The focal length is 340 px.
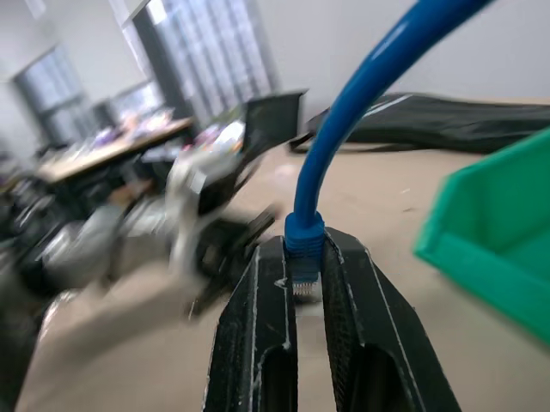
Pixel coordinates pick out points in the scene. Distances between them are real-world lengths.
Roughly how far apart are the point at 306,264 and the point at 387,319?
0.033 m

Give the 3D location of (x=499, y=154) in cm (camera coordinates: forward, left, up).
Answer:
(23.2, -15.9, 3.6)

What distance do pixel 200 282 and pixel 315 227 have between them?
8.60 inches

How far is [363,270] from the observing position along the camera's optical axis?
0.072 m

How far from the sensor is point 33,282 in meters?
0.294

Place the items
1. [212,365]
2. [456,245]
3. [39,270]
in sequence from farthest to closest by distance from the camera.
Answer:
[39,270] > [456,245] > [212,365]

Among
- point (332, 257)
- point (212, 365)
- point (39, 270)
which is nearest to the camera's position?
point (212, 365)

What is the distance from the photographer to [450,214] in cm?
22.1

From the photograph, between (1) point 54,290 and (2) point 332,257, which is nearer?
(2) point 332,257

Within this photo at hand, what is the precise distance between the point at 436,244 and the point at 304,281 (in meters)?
0.154

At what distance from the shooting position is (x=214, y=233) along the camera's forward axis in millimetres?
280

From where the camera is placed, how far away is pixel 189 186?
248 mm

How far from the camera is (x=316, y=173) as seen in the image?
0.251 ft

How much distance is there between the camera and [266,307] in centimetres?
6.4

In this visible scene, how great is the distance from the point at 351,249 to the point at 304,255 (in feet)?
0.051

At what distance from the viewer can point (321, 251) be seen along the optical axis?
9.0 cm

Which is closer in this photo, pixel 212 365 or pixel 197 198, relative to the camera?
pixel 212 365

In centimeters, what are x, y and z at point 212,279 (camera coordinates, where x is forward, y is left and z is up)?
(28.4, 4.8, -6.2)

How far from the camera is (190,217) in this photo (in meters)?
0.259

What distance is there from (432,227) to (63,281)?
1.009 feet

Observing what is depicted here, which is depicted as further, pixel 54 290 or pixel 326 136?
pixel 54 290

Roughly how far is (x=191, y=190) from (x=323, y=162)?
0.612 feet

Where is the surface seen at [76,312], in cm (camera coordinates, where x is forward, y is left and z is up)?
(38.3, 22.1, -12.2)
